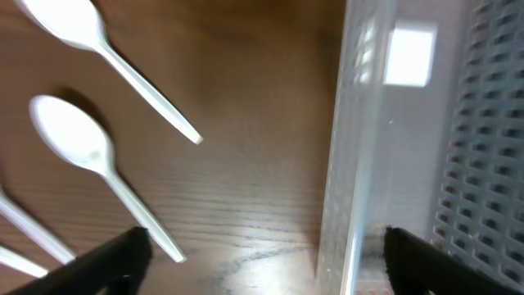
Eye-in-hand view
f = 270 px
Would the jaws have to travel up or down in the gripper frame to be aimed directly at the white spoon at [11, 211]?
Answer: down
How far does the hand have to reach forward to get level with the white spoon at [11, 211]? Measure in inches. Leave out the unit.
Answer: 3.9
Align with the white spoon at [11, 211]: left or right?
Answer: left
